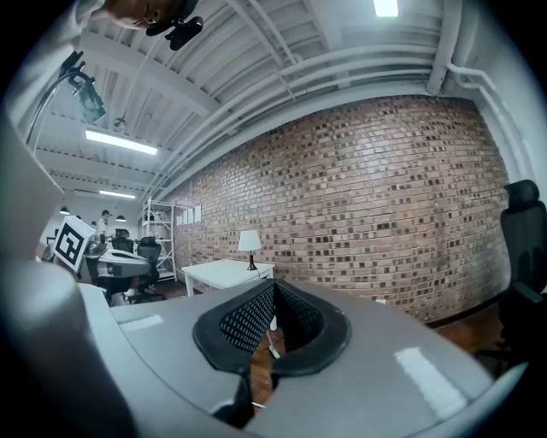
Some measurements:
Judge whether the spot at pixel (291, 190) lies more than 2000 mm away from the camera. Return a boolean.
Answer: False
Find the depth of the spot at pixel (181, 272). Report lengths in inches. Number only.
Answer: 90.2
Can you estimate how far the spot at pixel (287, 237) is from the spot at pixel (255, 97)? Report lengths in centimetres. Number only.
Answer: 184.0
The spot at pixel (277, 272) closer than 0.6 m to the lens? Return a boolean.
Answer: False
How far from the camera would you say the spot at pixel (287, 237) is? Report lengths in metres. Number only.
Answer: 1.256
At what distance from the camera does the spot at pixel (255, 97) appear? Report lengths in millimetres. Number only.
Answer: 1338
